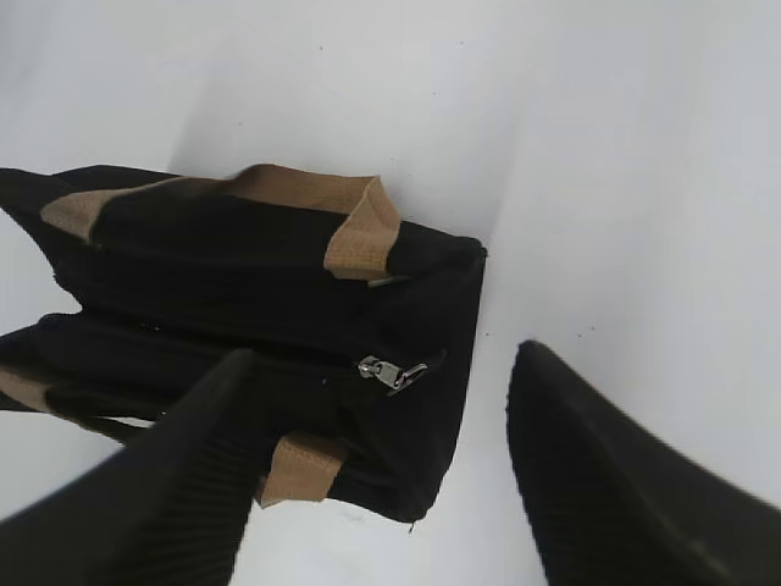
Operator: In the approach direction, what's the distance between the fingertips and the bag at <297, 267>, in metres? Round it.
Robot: The bag at <297, 267> is 0.12 m ahead.
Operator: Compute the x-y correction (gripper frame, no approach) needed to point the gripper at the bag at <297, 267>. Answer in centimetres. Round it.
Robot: You'd move 3 cm left and 3 cm down.
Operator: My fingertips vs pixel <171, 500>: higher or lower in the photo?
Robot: The fingertips are higher in the photo.
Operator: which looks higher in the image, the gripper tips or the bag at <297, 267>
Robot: The bag at <297, 267> is higher in the image.
